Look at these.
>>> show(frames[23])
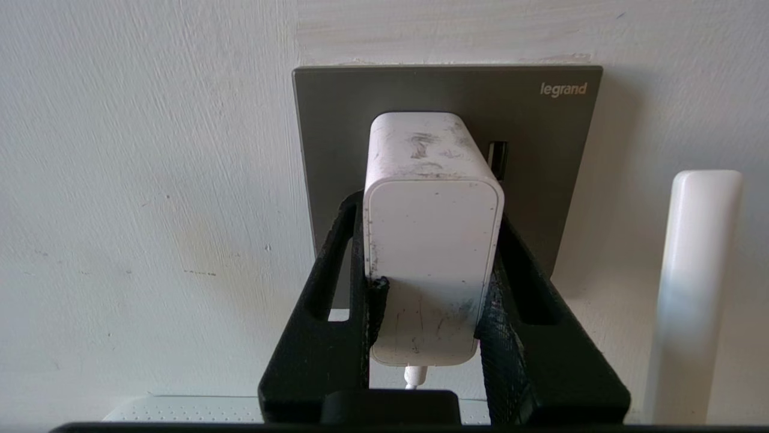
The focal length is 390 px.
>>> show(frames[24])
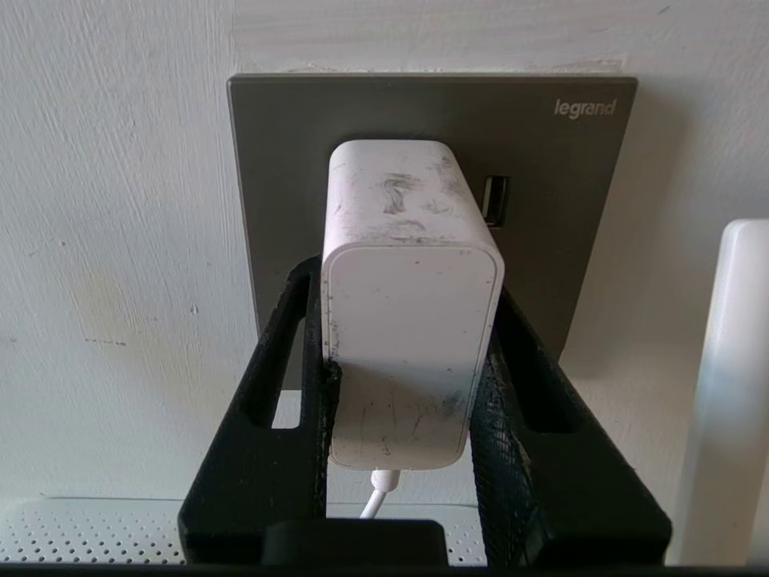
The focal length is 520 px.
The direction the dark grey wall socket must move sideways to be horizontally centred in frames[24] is left.
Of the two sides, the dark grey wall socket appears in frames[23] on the right.
